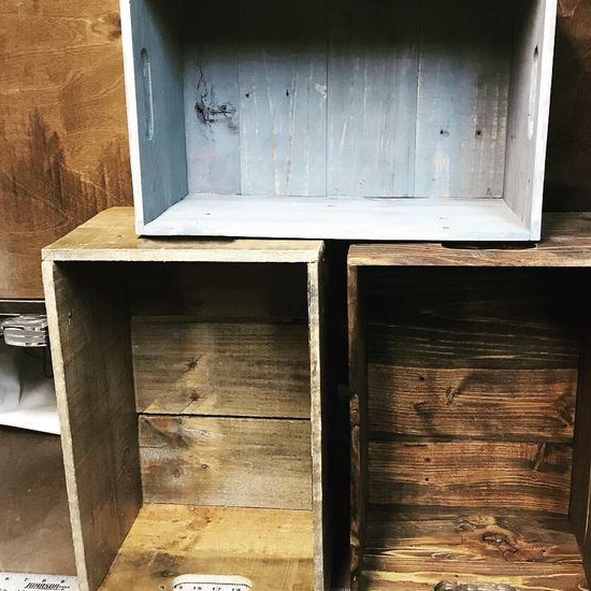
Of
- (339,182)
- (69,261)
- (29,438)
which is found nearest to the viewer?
(69,261)

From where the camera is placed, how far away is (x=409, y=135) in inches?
46.8

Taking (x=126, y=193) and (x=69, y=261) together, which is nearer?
(x=69, y=261)

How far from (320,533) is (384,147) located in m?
0.54

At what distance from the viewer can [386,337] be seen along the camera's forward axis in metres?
1.23

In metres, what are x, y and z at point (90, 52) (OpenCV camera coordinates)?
(-0.29, -0.34, 1.19)

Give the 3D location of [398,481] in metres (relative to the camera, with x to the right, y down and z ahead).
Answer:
(0.16, 0.29, 1.28)

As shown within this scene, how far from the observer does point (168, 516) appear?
1.33 metres

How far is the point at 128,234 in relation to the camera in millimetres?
1064

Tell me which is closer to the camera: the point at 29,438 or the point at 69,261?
the point at 69,261

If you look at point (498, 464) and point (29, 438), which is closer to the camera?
point (498, 464)

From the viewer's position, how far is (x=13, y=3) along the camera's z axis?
3.89 feet

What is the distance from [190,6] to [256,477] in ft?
2.36

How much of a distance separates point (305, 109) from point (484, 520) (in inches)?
26.4

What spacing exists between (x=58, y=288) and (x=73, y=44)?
389 mm

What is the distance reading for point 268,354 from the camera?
1.28m

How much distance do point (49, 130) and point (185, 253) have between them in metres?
0.39

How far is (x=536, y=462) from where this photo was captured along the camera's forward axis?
1250 mm

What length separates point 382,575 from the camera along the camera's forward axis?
1.13 m

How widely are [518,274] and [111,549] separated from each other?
0.71 m

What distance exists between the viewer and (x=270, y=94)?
120 centimetres

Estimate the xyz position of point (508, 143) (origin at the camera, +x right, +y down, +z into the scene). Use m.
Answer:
(0.30, -0.21, 1.15)

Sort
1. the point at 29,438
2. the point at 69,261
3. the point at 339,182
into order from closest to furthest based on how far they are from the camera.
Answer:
the point at 69,261 < the point at 339,182 < the point at 29,438
